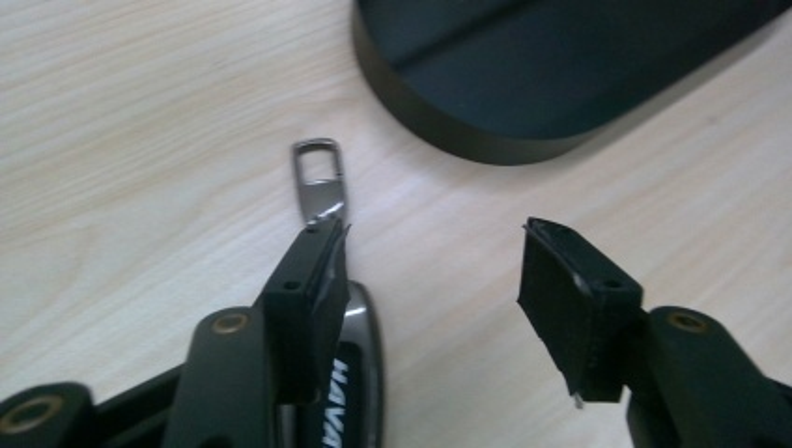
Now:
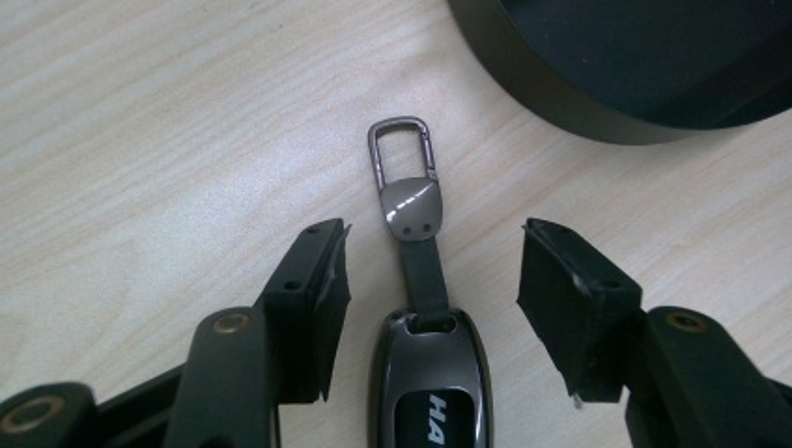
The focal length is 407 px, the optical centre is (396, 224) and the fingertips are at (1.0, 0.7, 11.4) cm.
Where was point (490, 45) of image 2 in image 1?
[392, 94]
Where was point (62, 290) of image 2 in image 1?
[23, 264]
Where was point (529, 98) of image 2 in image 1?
[422, 130]
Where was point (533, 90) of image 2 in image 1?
[426, 125]
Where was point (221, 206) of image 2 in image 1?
[169, 202]
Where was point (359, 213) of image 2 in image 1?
[280, 211]
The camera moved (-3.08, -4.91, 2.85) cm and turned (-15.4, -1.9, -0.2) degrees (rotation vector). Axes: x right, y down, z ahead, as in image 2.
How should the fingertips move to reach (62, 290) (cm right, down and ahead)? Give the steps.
In image 1: (23, 264)
Lens distortion: small
With the camera's turn undone = (23, 264) rotated by (15.4, 1.9, 0.2) degrees = (44, 153)
Parallax in y = 153 - 290 = -137 px
Pixels from centre = 153 - 224 = -71 px
Depth = (focal length · move down - pixels from centre · move ahead) / parallax = (407 · (-4.91) - (-71) · 2.85) / (-137) = (-1998.37 - (-202.35)) / (-137) = -1796.02 / (-137) = 13.1 cm
Right of the camera ≈ -10.9 cm
Down from the camera ≈ 2.2 cm
Offset = (right, down, depth) - fingertips = (-10.9, 2.2, 13.1) - (1.0, 0.7, 11.4) = (-11.9, 1.5, 1.7) cm
Between the fingers? no
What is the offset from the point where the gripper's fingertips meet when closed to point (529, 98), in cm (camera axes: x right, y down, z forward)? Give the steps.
In image 1: (422, 130)
Lens distortion: small
With the camera's turn undone = (422, 130) rotated by (15.4, 1.9, 0.2) degrees = (440, 4)
Parallax in y = 4 - 98 = -94 px
Pixels from centre = 4 - 224 = -220 px
Depth = (focal length · move down - pixels from centre · move ahead) / parallax = (407 · (-4.91) - (-220) · 2.85) / (-94) = (-1998.37 - (-627)) / (-94) = -1371.37 / (-94) = 14.6 cm
Right of the camera = (x - centre x) · depth / focal length = (529 - 396) · 14.6 / 407 = 4.8 cm
Down from the camera = (y - centre y) · depth / focal length = (98 - 224) · 14.6 / 407 = -4.5 cm
Offset = (right, down, depth) - fingertips = (4.8, -4.5, 14.6) - (1.0, 0.7, 11.4) = (3.8, -5.2, 3.2) cm
Between the fingers? no
